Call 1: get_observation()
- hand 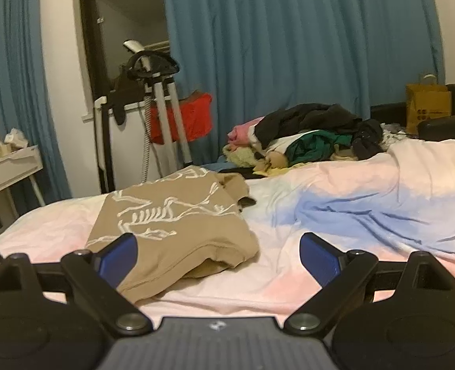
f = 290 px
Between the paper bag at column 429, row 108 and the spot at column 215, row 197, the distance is 52.3 inches.
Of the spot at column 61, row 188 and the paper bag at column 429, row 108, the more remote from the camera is the spot at column 61, row 188.
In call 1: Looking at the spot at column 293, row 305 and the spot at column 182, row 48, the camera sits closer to the spot at column 293, row 305.
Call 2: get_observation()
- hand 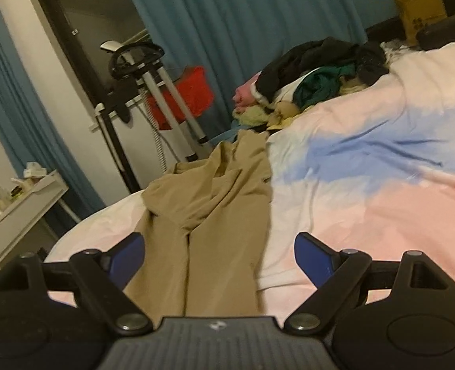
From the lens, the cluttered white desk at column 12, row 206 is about 49.4 inches away.
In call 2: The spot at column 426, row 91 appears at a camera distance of 16.0 inches.
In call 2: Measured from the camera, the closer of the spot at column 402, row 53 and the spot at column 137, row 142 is the spot at column 402, row 53.
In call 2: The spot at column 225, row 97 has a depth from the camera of 60.6 inches.
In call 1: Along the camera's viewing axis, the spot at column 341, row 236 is 15.9 inches out.
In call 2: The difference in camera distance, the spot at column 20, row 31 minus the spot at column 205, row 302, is 48.2 inches.
